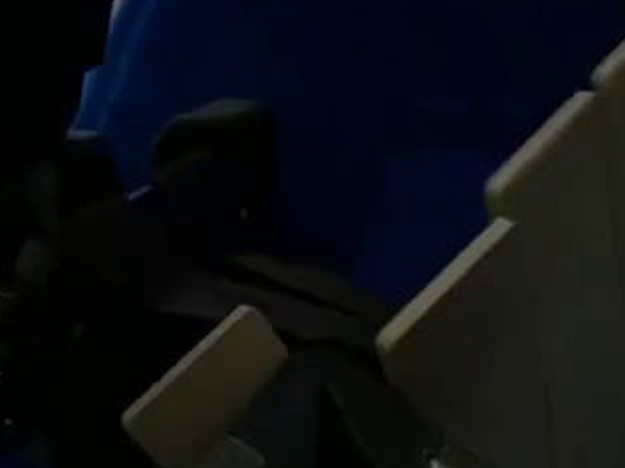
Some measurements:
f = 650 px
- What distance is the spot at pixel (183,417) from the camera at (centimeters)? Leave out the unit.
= 10.0
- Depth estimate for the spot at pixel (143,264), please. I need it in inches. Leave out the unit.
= 4.7
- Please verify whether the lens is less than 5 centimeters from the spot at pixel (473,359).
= no
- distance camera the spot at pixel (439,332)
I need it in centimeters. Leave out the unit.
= 10.1
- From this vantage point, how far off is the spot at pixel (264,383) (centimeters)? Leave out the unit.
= 10.8
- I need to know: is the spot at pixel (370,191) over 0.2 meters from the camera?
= yes
